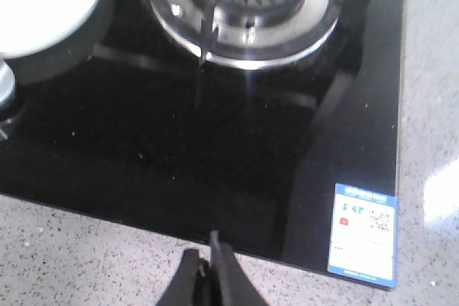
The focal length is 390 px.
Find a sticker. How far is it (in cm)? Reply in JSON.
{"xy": [363, 232], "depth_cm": 28.3}
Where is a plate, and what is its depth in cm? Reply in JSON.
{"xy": [12, 11], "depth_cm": 33.6}
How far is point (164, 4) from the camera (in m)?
0.342
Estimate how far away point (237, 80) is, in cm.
32.9
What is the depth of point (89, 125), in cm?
30.2
